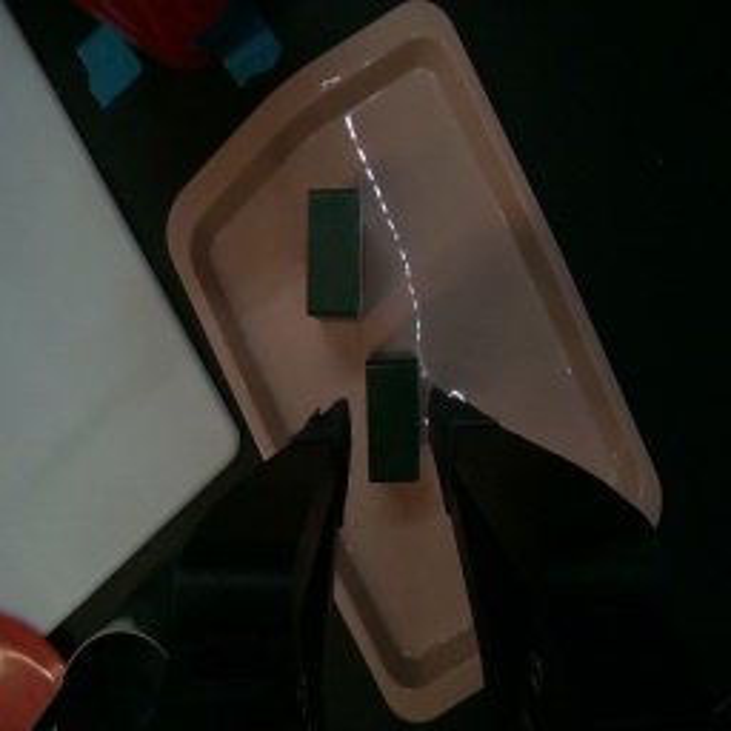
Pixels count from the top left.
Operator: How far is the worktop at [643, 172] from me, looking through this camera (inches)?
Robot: It's 8.3 in away.
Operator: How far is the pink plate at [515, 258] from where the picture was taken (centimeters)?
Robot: Estimated at 21.1 cm.
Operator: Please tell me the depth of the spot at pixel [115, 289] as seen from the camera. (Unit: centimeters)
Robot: Somewhere near 20.4 cm.
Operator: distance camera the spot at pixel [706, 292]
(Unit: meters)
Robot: It's 0.213 m away.
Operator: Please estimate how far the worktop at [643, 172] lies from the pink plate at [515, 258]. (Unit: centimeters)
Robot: ~6.9 cm
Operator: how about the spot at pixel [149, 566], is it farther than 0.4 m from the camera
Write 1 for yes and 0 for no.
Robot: 0
